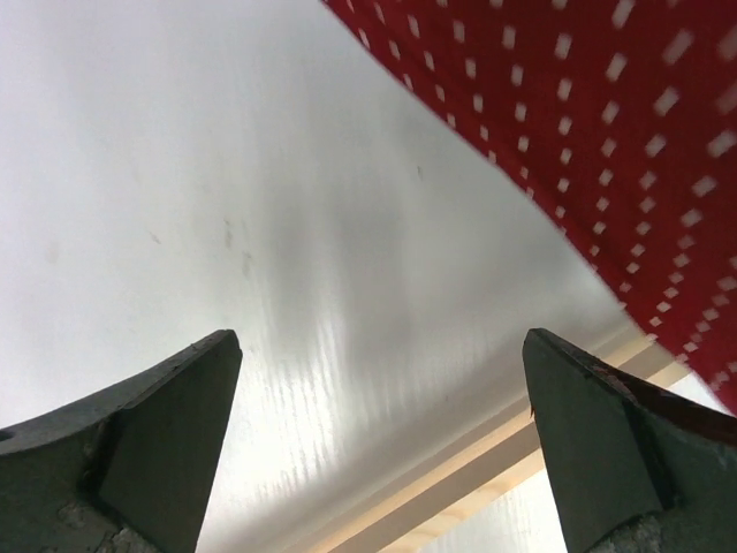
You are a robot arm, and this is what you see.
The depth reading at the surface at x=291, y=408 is 23.1 cm.
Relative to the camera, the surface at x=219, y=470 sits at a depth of 23.2 cm.
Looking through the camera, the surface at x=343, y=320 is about 23.0 cm away.
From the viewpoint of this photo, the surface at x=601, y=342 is 23.1 cm away.
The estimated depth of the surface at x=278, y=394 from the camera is 23.1 cm.
